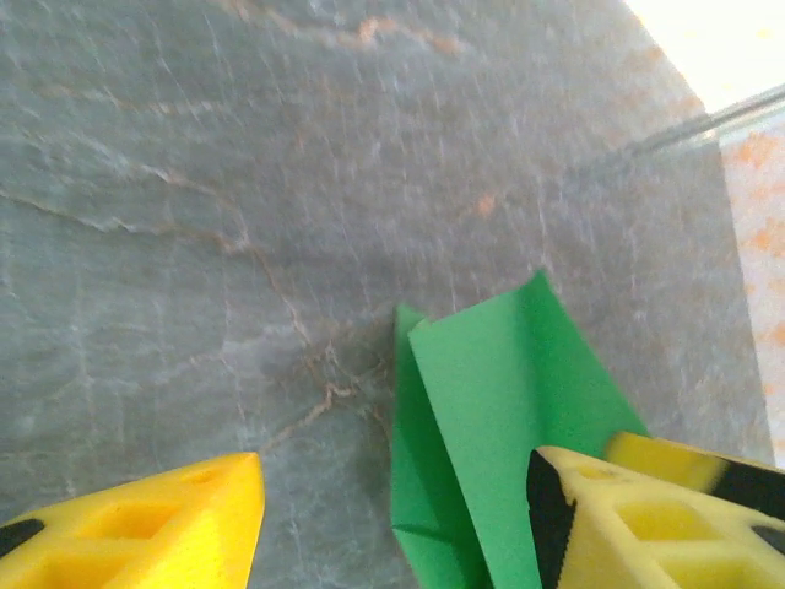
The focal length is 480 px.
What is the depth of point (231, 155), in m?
0.182
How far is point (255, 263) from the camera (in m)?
0.180
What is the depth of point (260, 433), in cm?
16.9
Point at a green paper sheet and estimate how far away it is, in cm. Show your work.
Pixel: (503, 379)
Endpoints: (394, 430), (645, 430)
Apparent size = 645 - 394 = 251 px
Real size ≈ 9.8 cm
Distance = focal length × real size / apparent size = 480 × 9.8 / 251 = 18.7 cm
